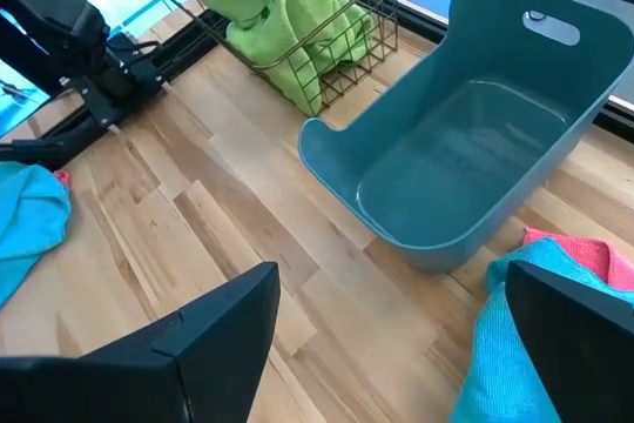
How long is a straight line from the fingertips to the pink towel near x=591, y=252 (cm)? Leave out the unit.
31.2
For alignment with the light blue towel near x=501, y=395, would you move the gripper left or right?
right
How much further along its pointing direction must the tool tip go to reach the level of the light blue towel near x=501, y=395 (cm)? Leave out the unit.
11.8
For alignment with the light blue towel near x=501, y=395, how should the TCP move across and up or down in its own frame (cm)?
right by 9.1; down by 16.8
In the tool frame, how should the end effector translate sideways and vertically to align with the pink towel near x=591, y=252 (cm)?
right by 19.9; down by 10.2
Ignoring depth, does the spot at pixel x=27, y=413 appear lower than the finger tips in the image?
yes
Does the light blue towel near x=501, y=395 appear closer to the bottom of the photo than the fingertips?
yes
